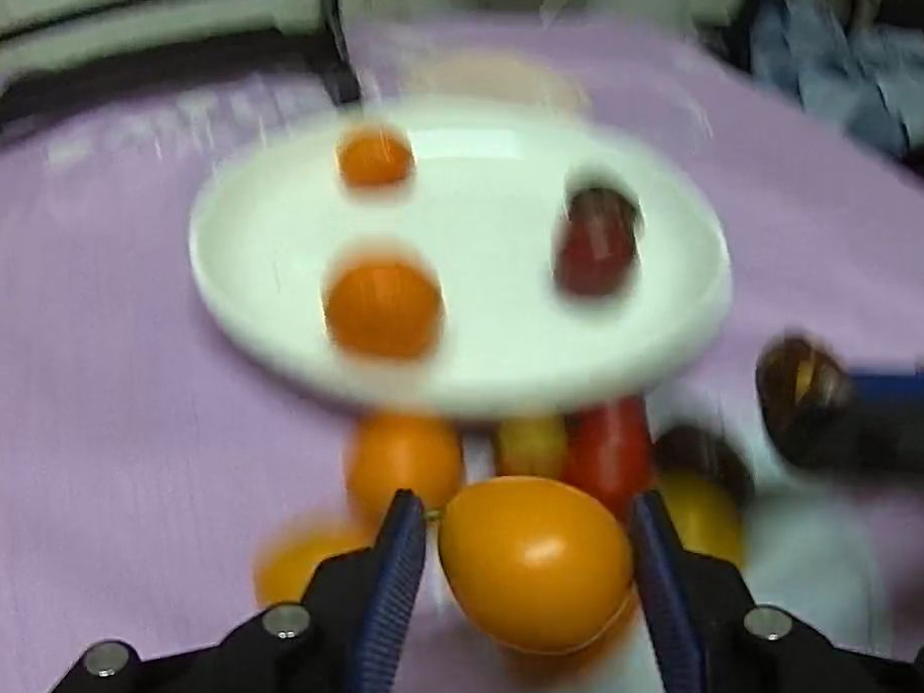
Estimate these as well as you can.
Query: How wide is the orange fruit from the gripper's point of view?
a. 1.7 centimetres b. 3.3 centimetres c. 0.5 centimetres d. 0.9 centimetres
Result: b
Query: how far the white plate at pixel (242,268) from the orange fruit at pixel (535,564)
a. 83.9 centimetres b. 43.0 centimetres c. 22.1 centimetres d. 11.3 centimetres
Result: c
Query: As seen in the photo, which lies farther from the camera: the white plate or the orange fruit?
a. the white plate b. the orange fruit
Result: a
